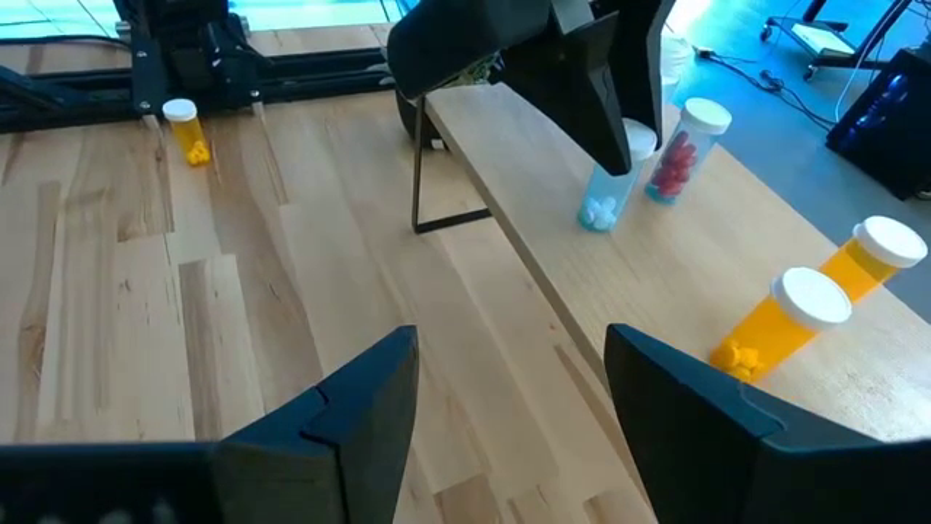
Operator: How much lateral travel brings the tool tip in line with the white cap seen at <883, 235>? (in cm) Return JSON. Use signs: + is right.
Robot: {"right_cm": 17.2}
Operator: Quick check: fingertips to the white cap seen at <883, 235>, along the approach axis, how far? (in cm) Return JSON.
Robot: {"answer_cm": 10.4}
